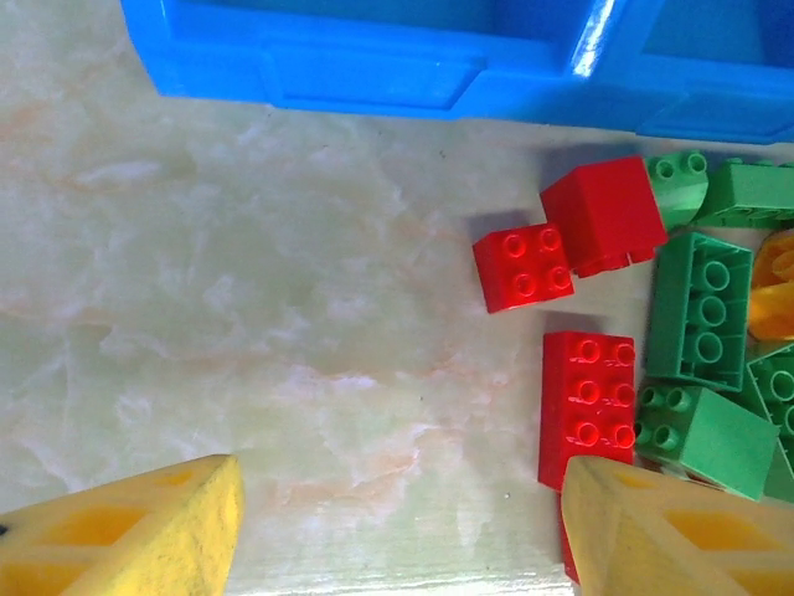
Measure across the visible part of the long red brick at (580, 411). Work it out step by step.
Real size ≈ 3.6 cm
Edge pixels: (541, 410), (634, 414)
Size in the image = √((634 − 541)² + (414 − 410)²) = 93 px
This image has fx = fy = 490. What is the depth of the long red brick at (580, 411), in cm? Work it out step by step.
Depth = focal length × real size ÷ size in the image = 490 × 3.6 ÷ 93 = 19.0 cm
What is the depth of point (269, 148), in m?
0.204
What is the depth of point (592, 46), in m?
0.162
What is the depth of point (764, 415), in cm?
20.6
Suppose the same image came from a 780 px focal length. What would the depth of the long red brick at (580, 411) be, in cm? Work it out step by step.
Depth = focal length × real size ÷ size in the image = 780 × 3.6 ÷ 93 = 30.2 cm
